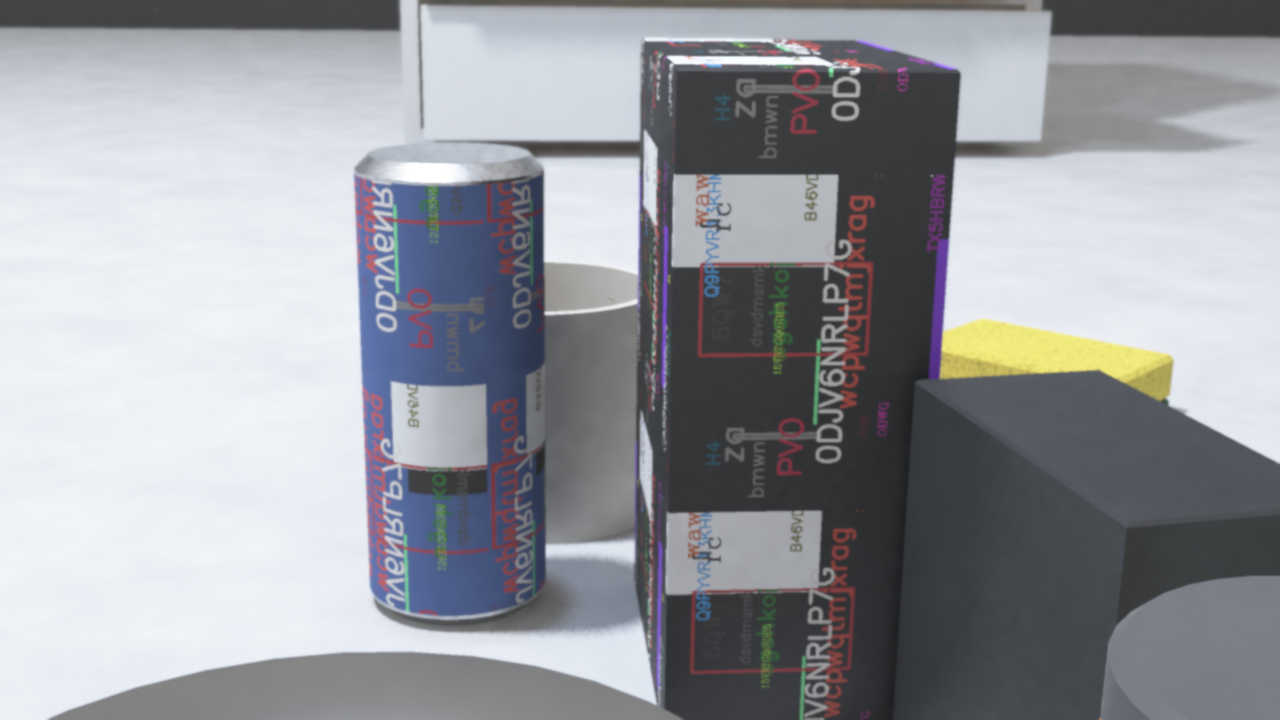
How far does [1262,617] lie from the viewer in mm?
208

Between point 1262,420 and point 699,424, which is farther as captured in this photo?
point 1262,420

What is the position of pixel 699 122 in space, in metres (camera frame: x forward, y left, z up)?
(0.330, -0.013, 0.052)

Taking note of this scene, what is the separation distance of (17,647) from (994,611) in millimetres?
271

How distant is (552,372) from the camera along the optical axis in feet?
1.569

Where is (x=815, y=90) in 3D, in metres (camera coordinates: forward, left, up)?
(0.330, -0.039, 0.059)

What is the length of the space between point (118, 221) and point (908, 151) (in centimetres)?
82.1

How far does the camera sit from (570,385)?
18.93 inches

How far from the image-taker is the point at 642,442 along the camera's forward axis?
428 mm

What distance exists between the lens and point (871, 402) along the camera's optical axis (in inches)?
13.80

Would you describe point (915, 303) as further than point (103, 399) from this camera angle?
No

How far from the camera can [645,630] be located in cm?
42.3

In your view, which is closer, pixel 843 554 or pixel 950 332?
pixel 843 554

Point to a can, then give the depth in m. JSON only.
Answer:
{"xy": [453, 378], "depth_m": 0.410}

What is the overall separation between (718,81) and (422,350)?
0.126m

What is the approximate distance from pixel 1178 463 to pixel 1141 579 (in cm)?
3.6

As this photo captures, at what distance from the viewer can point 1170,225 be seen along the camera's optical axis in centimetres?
107.5

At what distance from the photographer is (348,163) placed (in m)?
1.317
